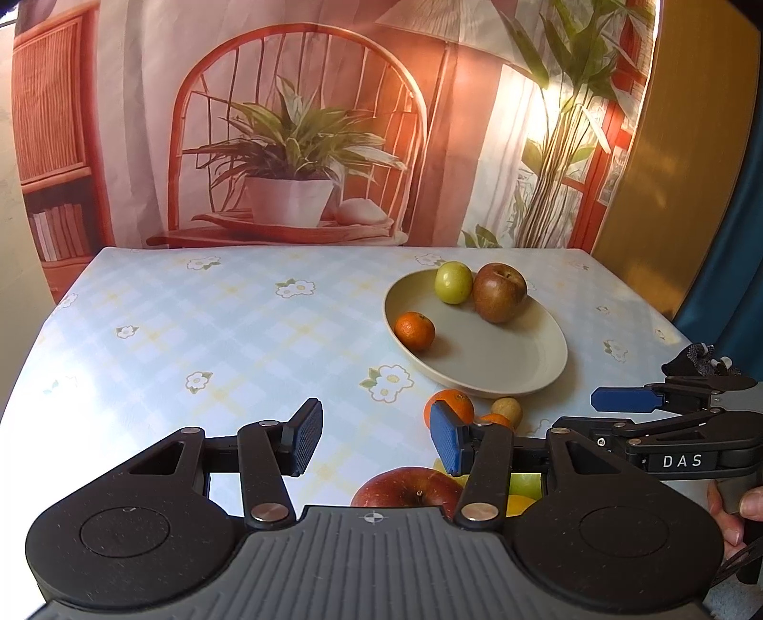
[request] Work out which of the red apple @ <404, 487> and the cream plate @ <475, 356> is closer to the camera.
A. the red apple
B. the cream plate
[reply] A. the red apple
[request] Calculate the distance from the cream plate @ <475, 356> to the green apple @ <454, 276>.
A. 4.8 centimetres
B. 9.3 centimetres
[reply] B. 9.3 centimetres
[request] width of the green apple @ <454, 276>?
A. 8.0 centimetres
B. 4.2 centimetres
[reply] B. 4.2 centimetres
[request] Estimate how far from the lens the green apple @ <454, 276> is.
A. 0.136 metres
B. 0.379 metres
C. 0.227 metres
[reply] B. 0.379 metres
